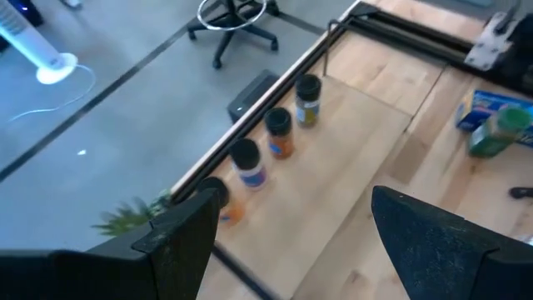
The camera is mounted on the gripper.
Which direction and how far sideways to align the fingertips with the black cap near x=245, y=154? Tell me briefly. 4.4 centimetres to the left.
How far is the orange-labelled jar near x=278, y=119 beyond where the jaws currently end, along the gripper axis? Answer in a sentence. I'd say 31.1 centimetres.
If the gripper moves 42 centimetres in the direction it points, is it still short of the black cap near x=245, y=154, or not? Reply YES or NO. NO
